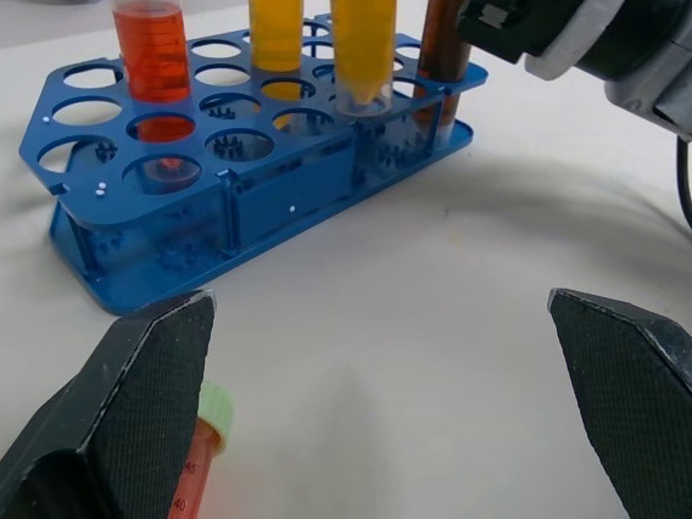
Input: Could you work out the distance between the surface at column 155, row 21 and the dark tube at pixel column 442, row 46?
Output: A straight line from the surface at column 155, row 21 to the dark tube at pixel column 442, row 46 would be 5.8 in long.
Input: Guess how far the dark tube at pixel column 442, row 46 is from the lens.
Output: The camera sees the dark tube at pixel column 442, row 46 at a depth of 10.3 in.
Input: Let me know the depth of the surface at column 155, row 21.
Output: The estimated depth of the surface at column 155, row 21 from the camera is 8.0 in.
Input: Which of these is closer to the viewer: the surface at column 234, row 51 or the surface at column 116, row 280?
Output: In this photo, of the surface at column 234, row 51 and the surface at column 116, row 280, the one closer to the camera is the surface at column 116, row 280.
